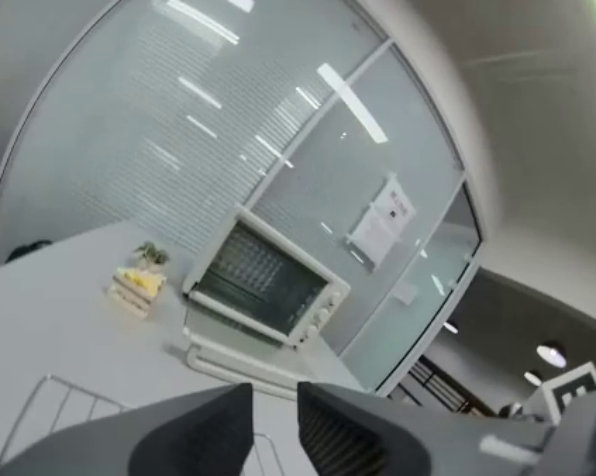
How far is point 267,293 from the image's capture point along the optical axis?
79.7cm

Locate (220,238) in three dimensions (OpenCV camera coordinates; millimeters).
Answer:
(-177, -2, 470)

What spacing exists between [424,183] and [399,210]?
30.1 cm

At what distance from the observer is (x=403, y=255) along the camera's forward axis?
137.2 centimetres

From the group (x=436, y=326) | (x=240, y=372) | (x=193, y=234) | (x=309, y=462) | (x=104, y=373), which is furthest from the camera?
(x=436, y=326)

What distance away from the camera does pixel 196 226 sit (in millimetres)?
837

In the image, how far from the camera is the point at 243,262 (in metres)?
0.746

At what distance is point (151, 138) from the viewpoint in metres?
0.709

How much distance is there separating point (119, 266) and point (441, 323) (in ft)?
8.202

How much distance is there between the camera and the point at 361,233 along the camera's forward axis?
1175 mm

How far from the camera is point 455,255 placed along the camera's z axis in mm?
1881

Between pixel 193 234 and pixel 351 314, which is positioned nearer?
pixel 193 234

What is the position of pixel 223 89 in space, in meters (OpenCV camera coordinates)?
(-0.286, -0.624, 0.783)

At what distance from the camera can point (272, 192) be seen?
945 mm

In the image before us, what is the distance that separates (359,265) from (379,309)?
403mm

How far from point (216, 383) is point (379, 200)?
1.172m

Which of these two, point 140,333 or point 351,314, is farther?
point 351,314

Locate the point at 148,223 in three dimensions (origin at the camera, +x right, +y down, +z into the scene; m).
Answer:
(-0.603, -0.083, 0.755)

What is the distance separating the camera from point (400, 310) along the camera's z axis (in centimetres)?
173.8

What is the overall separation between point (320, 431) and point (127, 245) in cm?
66.6

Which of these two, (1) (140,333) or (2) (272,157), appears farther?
(2) (272,157)

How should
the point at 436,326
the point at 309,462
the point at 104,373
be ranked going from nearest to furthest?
the point at 104,373 < the point at 309,462 < the point at 436,326

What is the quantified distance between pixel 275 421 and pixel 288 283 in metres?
0.535
